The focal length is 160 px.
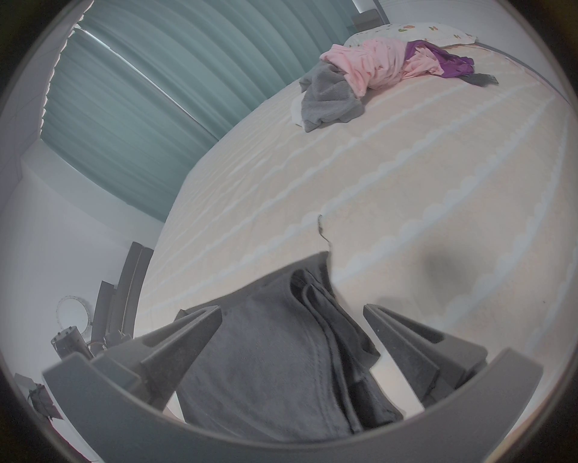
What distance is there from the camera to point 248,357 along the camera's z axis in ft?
0.45

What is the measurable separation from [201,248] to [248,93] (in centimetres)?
138.3

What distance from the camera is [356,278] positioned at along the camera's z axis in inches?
5.14

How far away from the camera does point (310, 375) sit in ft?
0.32

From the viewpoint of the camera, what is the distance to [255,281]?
0.599ft

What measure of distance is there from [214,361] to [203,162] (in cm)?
112.7

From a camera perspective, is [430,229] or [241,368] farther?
[241,368]

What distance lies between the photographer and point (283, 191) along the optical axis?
247 millimetres

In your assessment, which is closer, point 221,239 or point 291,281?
point 291,281

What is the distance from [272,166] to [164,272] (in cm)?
50.1

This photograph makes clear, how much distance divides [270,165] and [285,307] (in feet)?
0.90

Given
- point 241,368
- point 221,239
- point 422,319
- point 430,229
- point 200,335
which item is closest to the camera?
point 200,335

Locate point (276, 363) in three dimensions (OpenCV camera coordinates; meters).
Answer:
(-0.012, 0.122, 0.118)

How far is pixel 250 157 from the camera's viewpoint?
41.1 cm

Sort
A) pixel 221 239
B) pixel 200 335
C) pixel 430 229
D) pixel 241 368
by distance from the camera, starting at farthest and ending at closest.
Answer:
1. pixel 221 239
2. pixel 241 368
3. pixel 430 229
4. pixel 200 335

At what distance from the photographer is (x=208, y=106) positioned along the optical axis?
3.369 ft

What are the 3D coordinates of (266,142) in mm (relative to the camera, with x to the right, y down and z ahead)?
(-61, -248, 393)

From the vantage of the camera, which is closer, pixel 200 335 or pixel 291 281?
pixel 200 335

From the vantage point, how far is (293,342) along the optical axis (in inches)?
4.81

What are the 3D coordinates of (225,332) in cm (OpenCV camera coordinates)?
(-8.2, 12.9, 17.0)

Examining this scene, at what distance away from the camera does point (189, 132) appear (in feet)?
3.87

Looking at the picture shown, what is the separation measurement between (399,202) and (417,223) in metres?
0.03

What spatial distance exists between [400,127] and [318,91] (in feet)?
0.56
